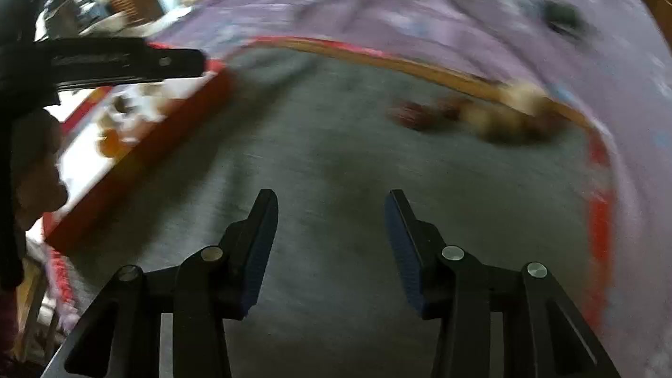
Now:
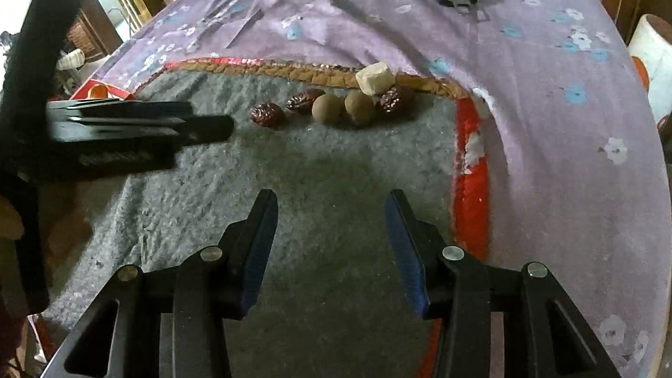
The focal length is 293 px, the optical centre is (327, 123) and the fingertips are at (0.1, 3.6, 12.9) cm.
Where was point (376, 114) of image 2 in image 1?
[525, 133]
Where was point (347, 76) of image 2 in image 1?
[488, 87]
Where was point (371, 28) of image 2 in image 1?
[498, 41]
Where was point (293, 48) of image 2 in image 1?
[423, 47]
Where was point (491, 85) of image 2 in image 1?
[608, 121]
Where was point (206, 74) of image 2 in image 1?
[322, 57]
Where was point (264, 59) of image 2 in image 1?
[393, 54]
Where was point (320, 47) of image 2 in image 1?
[452, 52]
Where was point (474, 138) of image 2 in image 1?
[605, 170]
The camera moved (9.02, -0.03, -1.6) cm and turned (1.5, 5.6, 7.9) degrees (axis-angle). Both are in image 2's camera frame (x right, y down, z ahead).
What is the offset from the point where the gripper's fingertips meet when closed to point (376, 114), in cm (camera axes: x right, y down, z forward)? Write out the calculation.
In image 1: (525, 133)
Lens distortion: too large to triangulate
Depth ≈ 20.5 cm
Right of the camera = (x - centre x) * depth / focal length = (376 - 327) * 20.5 / 293 = 3.4 cm
Down from the camera = (y - centre y) * depth / focal length = (114 - 123) * 20.5 / 293 = -0.6 cm
From the fingertips = (right, down, depth) - fingertips = (3.4, -0.6, 20.5) - (0.1, 3.6, 12.9) = (3.3, -4.2, 7.6) cm
If I closed now, would that point be between the fingertips? no
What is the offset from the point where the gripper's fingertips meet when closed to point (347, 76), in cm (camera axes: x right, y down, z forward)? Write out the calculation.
In image 1: (488, 87)
Lens distortion: too large to triangulate
Depth ≈ 23.7 cm
Right of the camera = (x - centre x) * depth / focal length = (347 - 327) * 23.7 / 293 = 1.6 cm
Down from the camera = (y - centre y) * depth / focal length = (76 - 123) * 23.7 / 293 = -3.8 cm
From the fingertips = (right, down, depth) - fingertips = (1.6, -3.8, 23.7) - (0.1, 3.6, 12.9) = (1.5, -7.4, 10.8) cm
If I closed now, would that point be between the fingertips? no
